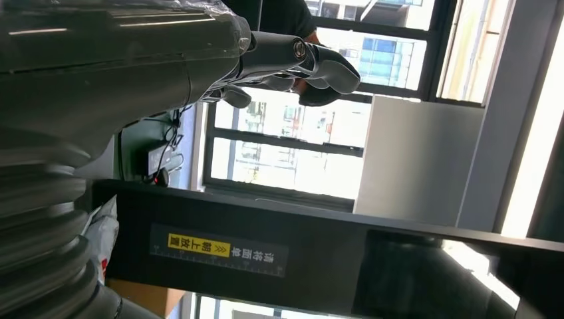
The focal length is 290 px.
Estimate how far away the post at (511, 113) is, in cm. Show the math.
True span ≈ 22.8 cm
Edges: (486, 107), (526, 118)
Span in pixels = √((526 − 486)² + (118 − 107)²) = 41 px
Distance = focal length × true span / span in pixels = 290 × 22.8 / 41 = 161.3 cm
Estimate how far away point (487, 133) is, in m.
1.674
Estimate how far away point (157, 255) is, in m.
0.420
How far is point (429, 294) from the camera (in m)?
0.384
